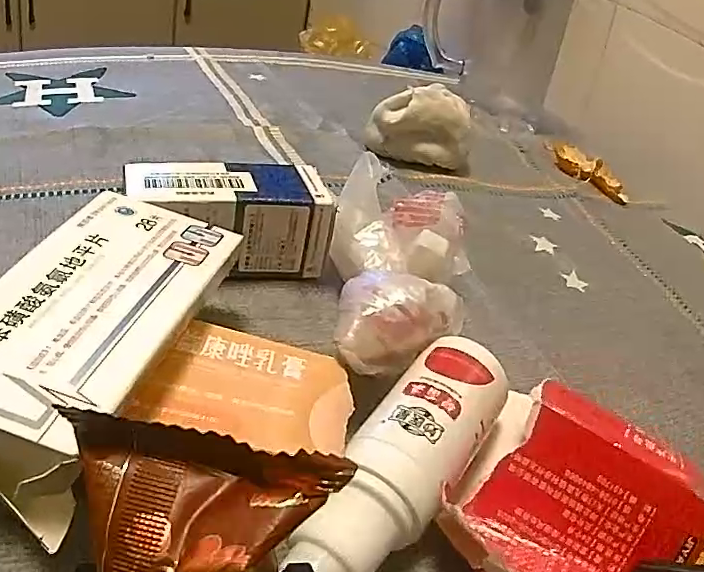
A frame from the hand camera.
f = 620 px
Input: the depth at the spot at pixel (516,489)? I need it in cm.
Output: The spot at pixel (516,489) sits about 15.6 cm away.
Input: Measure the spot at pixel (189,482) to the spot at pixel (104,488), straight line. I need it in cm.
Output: It's about 1.5 cm.
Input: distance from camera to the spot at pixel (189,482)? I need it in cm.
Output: Looks like 9.0 cm.
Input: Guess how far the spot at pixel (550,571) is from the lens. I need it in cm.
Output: Roughly 14.1 cm from the viewpoint.
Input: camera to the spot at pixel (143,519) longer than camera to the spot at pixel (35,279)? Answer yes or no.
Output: No
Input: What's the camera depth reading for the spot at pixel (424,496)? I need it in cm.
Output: Estimated at 14.3 cm.
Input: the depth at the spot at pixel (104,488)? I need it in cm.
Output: Somewhere near 8.9 cm.
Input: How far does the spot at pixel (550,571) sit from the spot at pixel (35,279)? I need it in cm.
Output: approx 15.5 cm
